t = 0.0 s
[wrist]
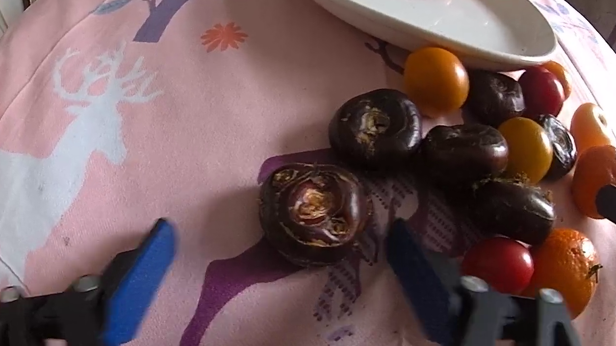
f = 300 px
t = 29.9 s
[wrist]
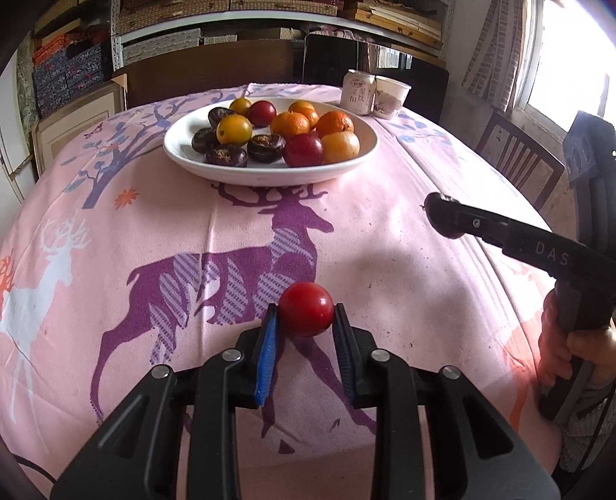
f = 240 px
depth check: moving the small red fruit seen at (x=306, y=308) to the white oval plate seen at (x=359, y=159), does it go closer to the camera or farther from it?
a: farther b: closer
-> a: farther
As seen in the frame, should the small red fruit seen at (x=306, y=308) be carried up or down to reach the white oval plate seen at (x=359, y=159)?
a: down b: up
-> b: up
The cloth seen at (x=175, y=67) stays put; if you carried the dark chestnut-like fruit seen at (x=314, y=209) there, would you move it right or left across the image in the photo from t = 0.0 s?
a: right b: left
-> b: left
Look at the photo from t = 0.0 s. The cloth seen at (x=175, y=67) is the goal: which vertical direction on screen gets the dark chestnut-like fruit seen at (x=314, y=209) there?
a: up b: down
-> a: up
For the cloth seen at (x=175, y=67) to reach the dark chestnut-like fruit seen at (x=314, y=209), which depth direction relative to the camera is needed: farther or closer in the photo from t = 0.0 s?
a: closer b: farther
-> a: closer
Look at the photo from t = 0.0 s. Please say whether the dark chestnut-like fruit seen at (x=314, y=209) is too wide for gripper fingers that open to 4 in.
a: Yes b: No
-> b: No
